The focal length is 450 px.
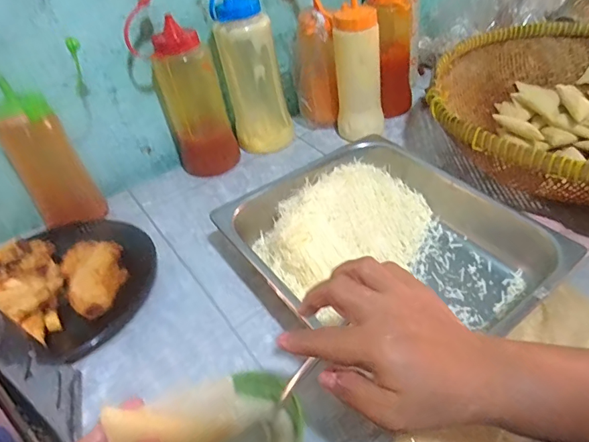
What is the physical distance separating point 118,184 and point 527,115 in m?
0.626

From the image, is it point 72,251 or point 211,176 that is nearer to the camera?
point 72,251

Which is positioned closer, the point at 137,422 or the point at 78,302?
the point at 137,422

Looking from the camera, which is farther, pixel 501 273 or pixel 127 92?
pixel 127 92

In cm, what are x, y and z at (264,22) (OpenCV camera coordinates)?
(-4.1, -27.9, 63.1)

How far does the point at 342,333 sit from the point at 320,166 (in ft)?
1.129

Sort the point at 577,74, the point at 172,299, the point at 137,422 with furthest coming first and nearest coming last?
the point at 577,74 → the point at 172,299 → the point at 137,422

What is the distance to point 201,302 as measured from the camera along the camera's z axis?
510 millimetres

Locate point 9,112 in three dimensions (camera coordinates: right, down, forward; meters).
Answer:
(-0.322, -0.125, 0.548)

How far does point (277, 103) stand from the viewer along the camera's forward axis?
2.293ft

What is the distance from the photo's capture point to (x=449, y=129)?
0.558 meters

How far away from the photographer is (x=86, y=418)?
0.431 meters

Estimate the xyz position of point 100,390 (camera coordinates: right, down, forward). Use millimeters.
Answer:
(-181, 159, 451)

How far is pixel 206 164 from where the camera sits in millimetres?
697

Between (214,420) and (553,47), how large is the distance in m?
0.794

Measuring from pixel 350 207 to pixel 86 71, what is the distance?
387mm

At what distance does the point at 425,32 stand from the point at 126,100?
0.601 m

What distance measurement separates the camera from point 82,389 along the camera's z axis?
1.494ft

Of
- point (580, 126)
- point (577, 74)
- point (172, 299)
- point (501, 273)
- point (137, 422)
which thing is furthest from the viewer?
point (577, 74)

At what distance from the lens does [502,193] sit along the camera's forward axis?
0.571m

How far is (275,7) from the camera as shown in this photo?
0.702 metres

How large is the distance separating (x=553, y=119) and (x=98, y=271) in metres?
0.649

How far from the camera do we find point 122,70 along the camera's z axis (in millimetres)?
634
